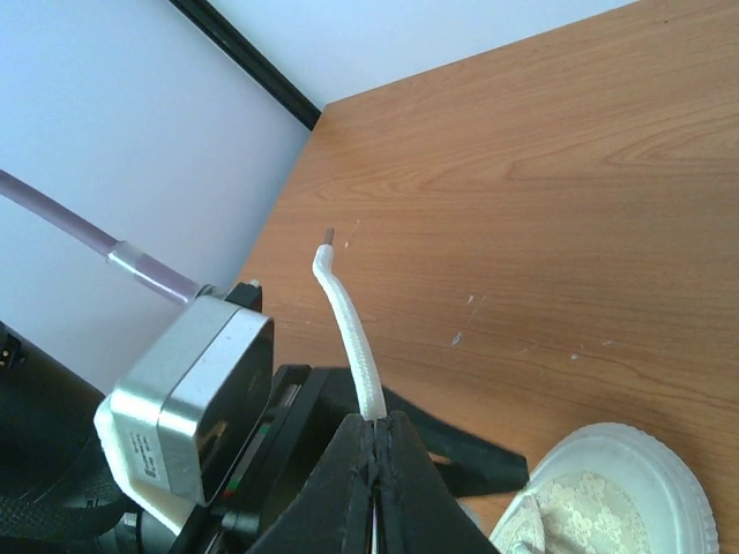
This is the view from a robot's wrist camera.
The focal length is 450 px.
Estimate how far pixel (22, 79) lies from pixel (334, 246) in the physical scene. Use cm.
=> 43.6cm.
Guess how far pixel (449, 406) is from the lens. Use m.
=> 0.370m.
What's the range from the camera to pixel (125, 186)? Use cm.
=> 64.2cm.
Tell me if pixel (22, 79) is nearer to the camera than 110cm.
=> Yes.
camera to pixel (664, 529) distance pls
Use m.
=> 0.213m.
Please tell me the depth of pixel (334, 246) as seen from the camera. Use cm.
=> 58.0cm.
